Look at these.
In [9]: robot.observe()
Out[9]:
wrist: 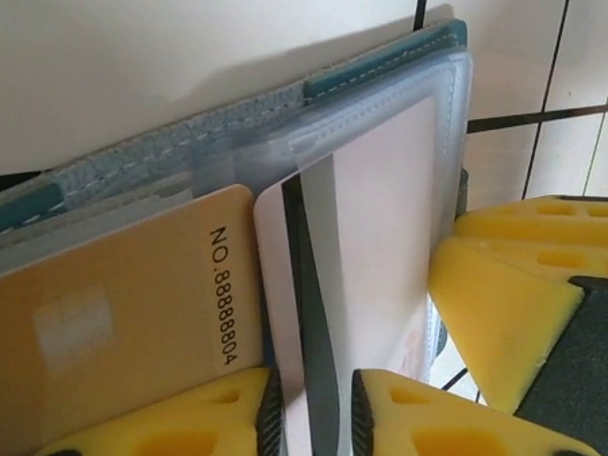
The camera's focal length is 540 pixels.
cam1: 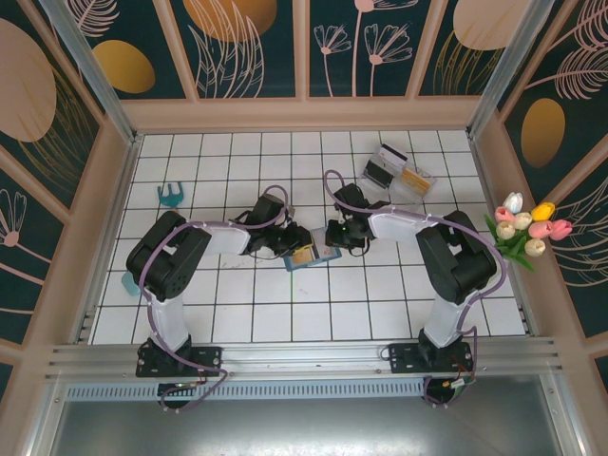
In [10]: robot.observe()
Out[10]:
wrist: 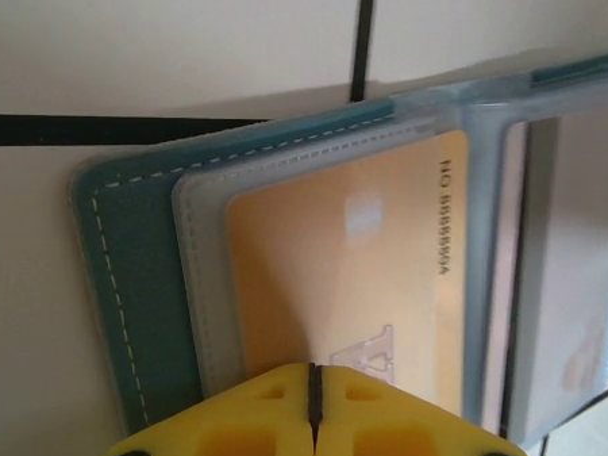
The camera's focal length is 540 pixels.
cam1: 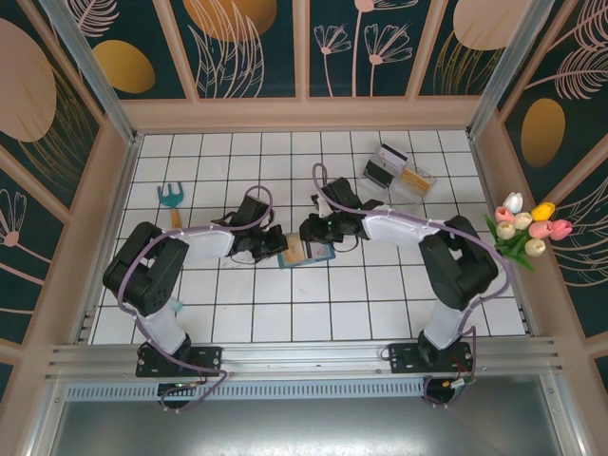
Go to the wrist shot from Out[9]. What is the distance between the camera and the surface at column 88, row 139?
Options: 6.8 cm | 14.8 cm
6.8 cm
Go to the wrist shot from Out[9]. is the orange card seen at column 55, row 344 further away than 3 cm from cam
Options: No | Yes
Yes
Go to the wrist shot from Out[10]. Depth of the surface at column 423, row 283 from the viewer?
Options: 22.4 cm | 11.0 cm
11.0 cm
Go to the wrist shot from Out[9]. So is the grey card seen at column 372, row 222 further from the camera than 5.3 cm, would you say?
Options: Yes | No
Yes
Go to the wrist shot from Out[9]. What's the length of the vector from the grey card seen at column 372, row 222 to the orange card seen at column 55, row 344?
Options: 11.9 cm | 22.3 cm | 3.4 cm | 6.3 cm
6.3 cm
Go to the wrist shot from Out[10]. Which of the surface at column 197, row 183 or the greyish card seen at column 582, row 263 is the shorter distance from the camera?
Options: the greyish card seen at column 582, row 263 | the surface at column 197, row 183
the surface at column 197, row 183
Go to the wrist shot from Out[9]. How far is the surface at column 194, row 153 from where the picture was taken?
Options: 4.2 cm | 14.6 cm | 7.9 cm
7.9 cm
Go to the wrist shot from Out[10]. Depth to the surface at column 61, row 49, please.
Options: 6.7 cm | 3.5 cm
6.7 cm
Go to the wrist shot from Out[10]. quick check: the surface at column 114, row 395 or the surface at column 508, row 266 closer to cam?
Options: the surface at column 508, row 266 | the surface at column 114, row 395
the surface at column 114, row 395
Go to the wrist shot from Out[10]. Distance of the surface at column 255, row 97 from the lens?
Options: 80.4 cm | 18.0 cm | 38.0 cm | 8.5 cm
8.5 cm
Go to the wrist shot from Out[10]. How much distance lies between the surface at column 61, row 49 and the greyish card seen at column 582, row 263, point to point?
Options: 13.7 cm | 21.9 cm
13.7 cm
